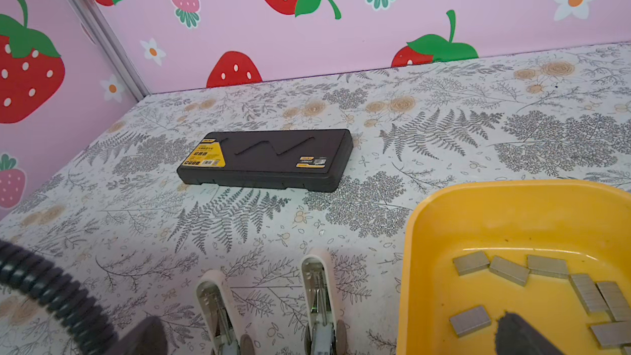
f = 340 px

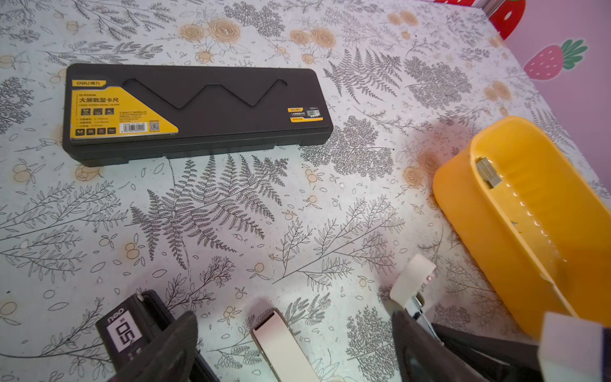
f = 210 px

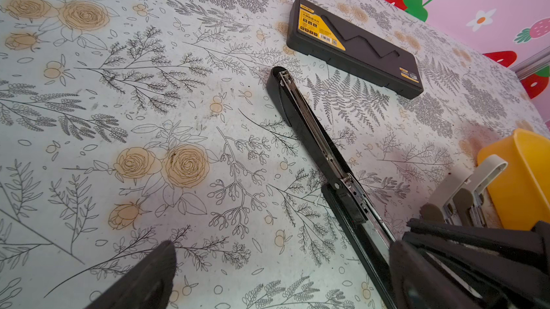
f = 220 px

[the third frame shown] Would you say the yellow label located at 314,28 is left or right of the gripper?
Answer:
Looks like right.
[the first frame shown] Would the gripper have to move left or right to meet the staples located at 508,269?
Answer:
Hmm, right.
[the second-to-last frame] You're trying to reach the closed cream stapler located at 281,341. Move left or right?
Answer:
That's left.
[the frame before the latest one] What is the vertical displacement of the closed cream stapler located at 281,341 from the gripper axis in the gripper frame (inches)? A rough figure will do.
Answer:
A correction of 3 inches down.
